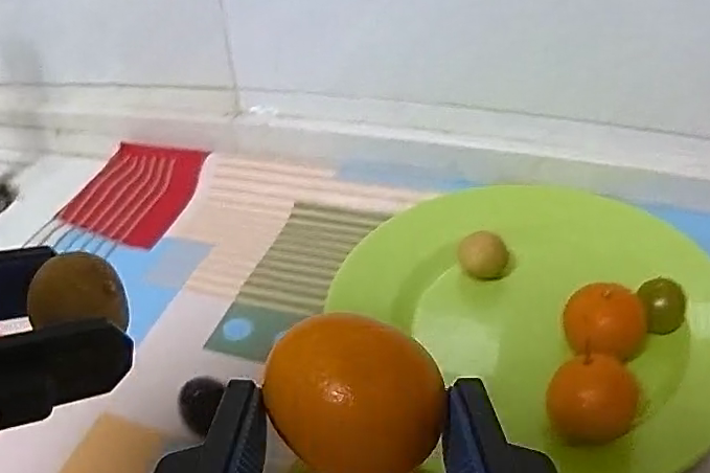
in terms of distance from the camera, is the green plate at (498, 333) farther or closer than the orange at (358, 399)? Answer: Farther
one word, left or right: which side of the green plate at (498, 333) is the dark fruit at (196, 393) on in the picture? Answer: Left
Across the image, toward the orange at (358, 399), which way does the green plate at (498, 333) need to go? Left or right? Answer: Left
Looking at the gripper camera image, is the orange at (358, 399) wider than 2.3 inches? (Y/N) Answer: N
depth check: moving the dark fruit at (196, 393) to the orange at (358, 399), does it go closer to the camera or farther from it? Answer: Closer
